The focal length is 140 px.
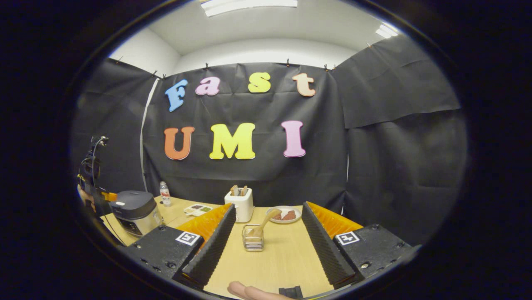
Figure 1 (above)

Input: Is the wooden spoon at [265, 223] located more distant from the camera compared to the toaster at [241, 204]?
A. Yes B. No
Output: B
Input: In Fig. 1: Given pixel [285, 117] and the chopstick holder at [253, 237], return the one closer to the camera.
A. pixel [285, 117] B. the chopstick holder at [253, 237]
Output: B
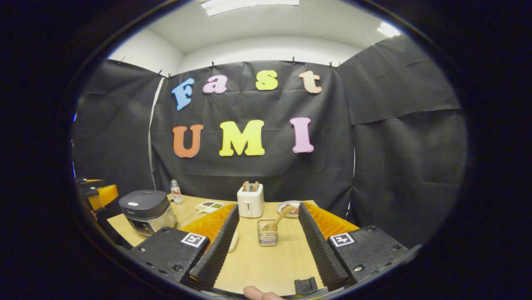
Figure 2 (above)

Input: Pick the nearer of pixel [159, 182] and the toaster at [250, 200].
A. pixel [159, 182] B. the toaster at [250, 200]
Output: B
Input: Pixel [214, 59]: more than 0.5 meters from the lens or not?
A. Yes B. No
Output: A
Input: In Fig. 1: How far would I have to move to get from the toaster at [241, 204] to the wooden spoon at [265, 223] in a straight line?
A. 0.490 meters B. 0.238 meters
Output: B
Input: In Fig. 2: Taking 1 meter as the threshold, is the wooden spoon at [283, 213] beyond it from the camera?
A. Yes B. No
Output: B
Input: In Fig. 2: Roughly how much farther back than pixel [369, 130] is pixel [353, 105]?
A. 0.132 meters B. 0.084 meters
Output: A
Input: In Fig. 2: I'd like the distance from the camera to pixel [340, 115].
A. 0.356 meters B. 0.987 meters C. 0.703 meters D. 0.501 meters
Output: B
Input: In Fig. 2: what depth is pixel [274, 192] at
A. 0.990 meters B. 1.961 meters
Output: A
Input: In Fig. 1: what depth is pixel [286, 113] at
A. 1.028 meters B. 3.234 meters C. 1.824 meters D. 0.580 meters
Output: A
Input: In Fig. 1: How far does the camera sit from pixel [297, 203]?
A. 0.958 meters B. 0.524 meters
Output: A
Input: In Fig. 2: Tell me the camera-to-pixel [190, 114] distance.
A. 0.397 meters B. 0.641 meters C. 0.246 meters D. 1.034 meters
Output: D
